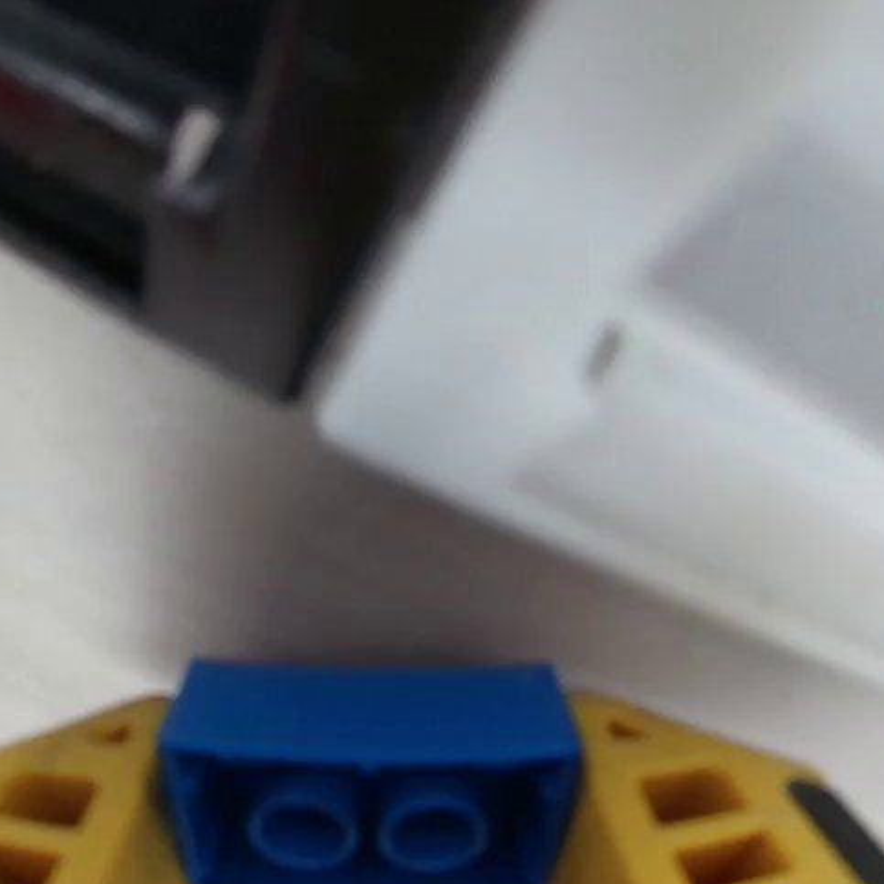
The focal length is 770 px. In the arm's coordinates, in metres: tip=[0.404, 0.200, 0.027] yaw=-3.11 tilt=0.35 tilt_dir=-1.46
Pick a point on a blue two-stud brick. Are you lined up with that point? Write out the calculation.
Blue two-stud brick: at (366, 789)
Going straight down, the gripper lands at: (390, 736)
Offset right in the picture ≈ -0.002 m
Offset up in the picture ≈ -0.004 m
Picture right, in the arm's axes = (cos(yaw), sin(yaw)) = (cos(-3.11), sin(-3.11)) = (-1.000, -0.032)
Picture up, in the arm's axes = (-sin(yaw), cos(yaw)) = (0.032, -1.000)
Move = offset right * picture right + offset up * picture up = -0.002 * (-1.000, -0.032) + (-0.004) * (0.032, -1.000) = (0.002, 0.004) m
Target = tip + move = (0.404, 0.200) + (0.002, 0.004) = (0.406, 0.204) m
Distance to move = sqrt(0.002^2 + 0.004^2) = 0.004 m
Lined up (within 0.02 m)? 0.004 < 0.02, so yes
